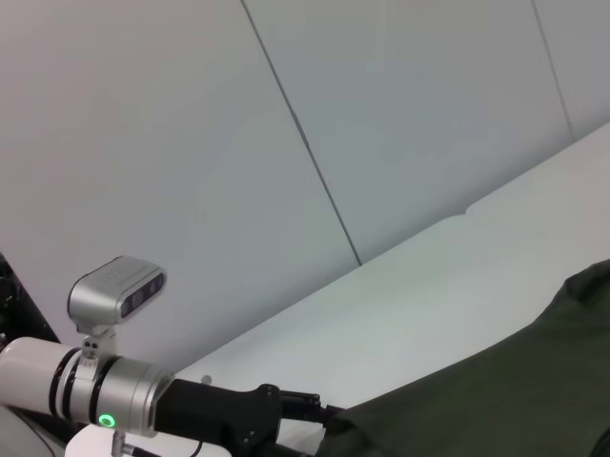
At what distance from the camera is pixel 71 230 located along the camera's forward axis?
0.704 meters

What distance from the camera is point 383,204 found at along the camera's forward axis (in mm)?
824

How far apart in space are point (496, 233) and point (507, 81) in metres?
0.258

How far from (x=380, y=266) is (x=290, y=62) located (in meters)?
0.291

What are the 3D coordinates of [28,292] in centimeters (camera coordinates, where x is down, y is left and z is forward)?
(7.6, 34.3, 71.0)

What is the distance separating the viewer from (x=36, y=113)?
2.175 feet

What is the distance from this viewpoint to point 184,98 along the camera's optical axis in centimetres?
70.9

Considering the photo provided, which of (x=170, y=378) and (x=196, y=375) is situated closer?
(x=170, y=378)

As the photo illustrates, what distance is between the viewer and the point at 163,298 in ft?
2.482

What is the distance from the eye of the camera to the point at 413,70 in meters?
0.792

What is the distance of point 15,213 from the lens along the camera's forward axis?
68.1 cm

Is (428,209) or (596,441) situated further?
(428,209)

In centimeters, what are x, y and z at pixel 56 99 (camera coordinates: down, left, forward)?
(-15.0, 28.9, 66.6)

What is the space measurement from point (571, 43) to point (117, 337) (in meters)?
0.762

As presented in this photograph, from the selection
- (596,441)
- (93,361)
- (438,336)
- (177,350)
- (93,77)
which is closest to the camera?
(596,441)

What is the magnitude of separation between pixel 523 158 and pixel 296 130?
0.360 m

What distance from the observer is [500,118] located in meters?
0.850

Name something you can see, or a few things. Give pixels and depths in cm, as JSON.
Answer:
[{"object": "light wall", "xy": [191, 124], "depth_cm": 71.8}]
